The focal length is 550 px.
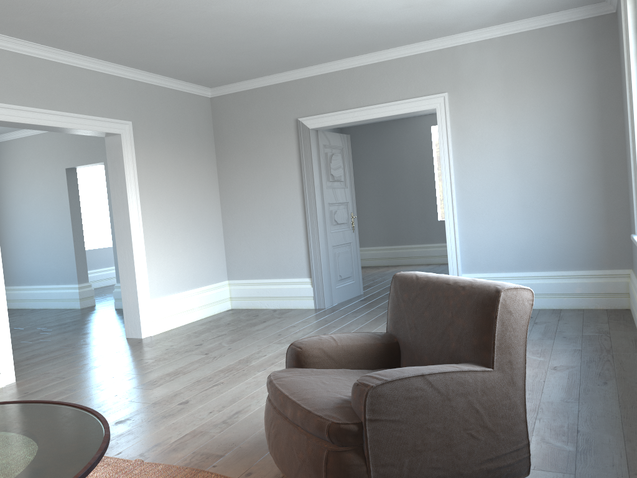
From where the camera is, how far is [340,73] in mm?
6082

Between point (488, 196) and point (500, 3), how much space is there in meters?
1.78

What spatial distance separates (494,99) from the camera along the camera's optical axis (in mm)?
5395

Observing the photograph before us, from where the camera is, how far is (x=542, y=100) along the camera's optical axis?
5208 millimetres

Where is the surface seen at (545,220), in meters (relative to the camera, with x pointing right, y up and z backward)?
(2.17, 0.15, -5.28)

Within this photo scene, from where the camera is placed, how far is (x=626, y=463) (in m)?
2.25

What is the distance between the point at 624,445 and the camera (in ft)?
7.89

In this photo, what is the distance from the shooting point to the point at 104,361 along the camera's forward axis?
15.7 feet

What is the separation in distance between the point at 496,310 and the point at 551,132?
373cm

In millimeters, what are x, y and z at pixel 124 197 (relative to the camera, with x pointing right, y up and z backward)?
(-1958, 381, -5555)

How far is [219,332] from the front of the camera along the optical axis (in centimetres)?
558

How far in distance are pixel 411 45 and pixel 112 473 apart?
4745 mm

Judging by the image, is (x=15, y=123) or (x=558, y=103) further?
(x=558, y=103)

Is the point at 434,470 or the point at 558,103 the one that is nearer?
the point at 434,470

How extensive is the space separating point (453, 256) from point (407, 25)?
2303 millimetres

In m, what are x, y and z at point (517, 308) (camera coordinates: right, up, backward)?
(0.75, -0.27, -2.07)

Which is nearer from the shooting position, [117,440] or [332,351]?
[332,351]

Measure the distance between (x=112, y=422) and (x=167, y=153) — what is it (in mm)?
3529

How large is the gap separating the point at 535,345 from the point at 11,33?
471 cm

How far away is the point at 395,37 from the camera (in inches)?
211

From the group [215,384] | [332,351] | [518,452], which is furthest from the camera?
[215,384]

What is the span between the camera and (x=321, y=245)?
20.9ft

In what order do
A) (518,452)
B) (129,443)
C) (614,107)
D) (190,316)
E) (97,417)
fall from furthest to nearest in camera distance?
(190,316) → (614,107) → (129,443) → (518,452) → (97,417)
